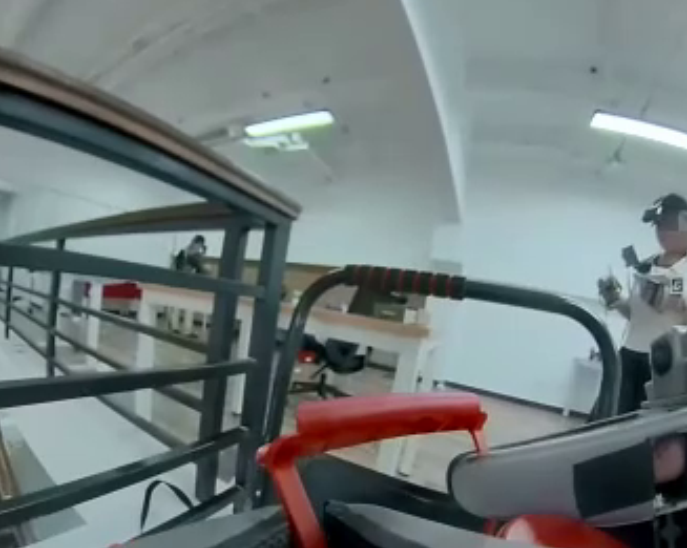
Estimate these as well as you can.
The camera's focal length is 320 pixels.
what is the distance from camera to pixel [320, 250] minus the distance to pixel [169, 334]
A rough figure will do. Approx. 4.07 m.
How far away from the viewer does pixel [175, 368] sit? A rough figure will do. Approx. 0.51 m.
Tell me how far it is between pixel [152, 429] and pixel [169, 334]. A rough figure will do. Approx. 0.36 m.
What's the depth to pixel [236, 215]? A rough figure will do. Approx. 0.80 m.
